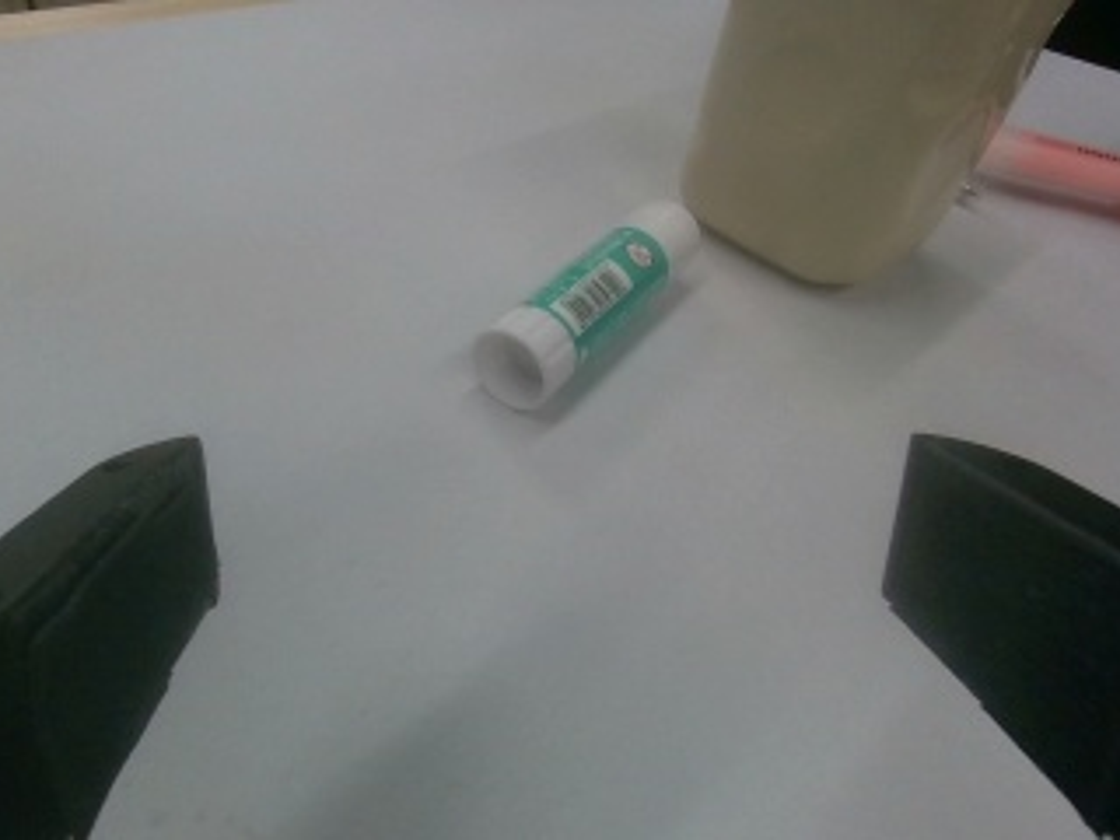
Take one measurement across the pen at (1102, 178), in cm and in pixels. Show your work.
Actual size ≈ 2.3 cm
Edges: (1095, 206), (1110, 152)
Size in the image = √((1110 − 1095)² + (206 − 152)²) = 56 px
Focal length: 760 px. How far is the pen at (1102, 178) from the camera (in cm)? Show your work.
Depth = focal length × actual size ÷ size in the image = 760 × 2.3 ÷ 56 = 31.2 cm
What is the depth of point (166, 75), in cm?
34.4
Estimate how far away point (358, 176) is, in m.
0.295
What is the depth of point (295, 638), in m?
0.156
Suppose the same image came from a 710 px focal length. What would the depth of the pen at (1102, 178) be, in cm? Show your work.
Depth = focal length × actual size ÷ size in the image = 710 × 2.3 ÷ 56 = 29.2 cm
